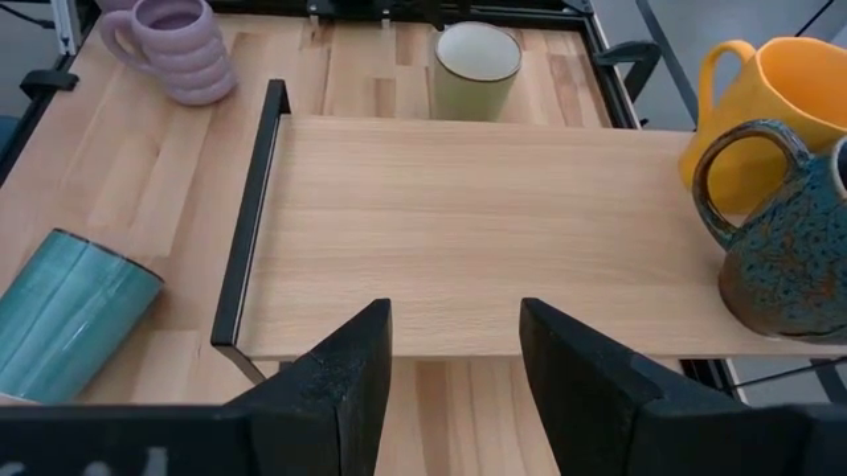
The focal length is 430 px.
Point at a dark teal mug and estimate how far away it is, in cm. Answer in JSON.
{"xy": [784, 270], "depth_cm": 23.6}
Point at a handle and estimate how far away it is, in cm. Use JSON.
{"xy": [762, 127], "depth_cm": 23.9}
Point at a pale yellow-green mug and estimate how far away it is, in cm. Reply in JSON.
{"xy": [478, 50], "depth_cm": 43.1}
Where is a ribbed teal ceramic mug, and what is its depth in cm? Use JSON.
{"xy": [77, 298], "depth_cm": 32.2}
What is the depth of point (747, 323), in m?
0.284
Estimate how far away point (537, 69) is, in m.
0.638
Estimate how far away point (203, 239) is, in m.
0.447
